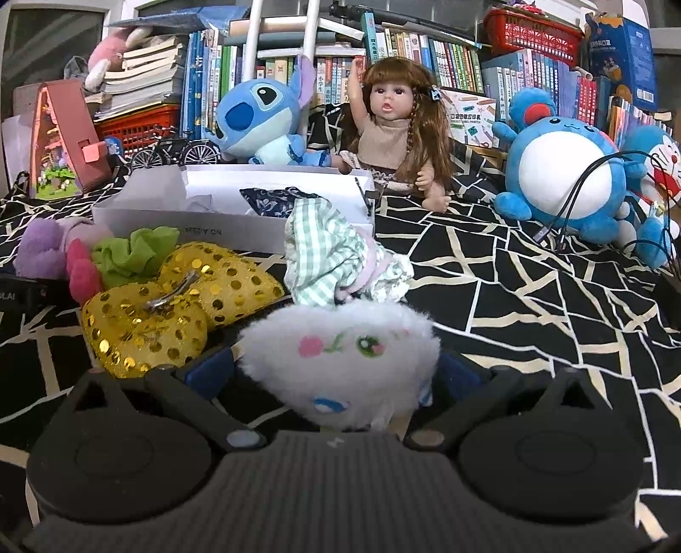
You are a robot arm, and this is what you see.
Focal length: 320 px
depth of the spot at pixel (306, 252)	15.6 cm
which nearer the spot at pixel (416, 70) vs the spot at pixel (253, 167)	The spot at pixel (416, 70)
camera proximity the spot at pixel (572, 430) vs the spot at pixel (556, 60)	The spot at pixel (572, 430)
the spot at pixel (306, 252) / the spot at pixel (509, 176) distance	42.2 cm
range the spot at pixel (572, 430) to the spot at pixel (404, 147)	45.8 cm
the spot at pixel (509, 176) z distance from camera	43.2 cm
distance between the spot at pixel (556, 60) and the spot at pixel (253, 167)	66.1 cm
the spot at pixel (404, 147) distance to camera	44.7 cm
